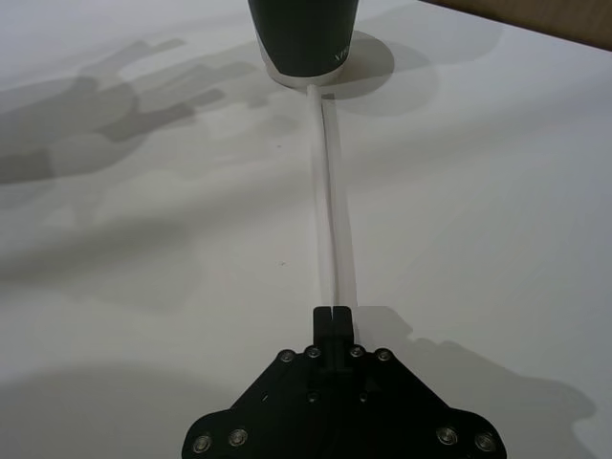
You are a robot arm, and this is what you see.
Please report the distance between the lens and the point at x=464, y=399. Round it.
It's 16 cm away.
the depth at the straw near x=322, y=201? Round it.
Close to 22 cm.
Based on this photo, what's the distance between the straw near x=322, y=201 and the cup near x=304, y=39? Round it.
About 11 cm, straight-line.
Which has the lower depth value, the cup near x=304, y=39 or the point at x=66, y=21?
The cup near x=304, y=39, I think.
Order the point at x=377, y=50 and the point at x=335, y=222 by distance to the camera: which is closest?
It looks like the point at x=335, y=222 is nearer.
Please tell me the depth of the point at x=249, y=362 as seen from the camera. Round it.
17 cm.
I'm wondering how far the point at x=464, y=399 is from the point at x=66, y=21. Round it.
It's about 43 cm.
